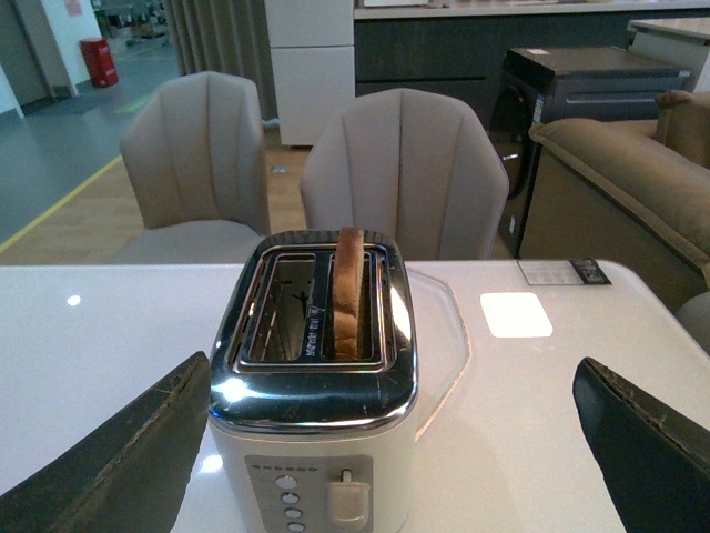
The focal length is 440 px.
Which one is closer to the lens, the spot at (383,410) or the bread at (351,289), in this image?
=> It looks like the spot at (383,410) is nearer.
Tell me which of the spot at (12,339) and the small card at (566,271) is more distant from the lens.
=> It would be the small card at (566,271).
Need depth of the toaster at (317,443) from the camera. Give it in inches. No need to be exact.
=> I'd estimate 11 in.
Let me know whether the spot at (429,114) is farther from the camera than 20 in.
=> yes
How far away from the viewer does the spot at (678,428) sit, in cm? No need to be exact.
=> Roughly 8 cm from the viewpoint.
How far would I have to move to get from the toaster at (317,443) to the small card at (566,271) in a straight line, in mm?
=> ~597 mm
